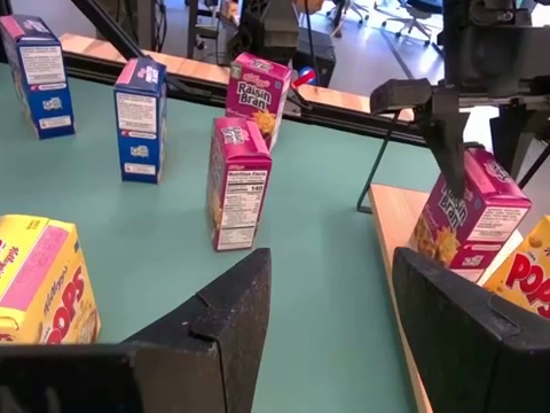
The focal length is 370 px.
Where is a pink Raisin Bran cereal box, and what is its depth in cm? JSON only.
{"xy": [464, 227], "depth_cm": 30.1}
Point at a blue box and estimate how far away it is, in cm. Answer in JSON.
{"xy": [31, 45], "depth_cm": 39.8}
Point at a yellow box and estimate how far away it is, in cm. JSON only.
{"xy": [16, 294], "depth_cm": 18.5}
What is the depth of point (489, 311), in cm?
6.7
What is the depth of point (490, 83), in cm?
29.3
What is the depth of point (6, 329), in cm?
17.8
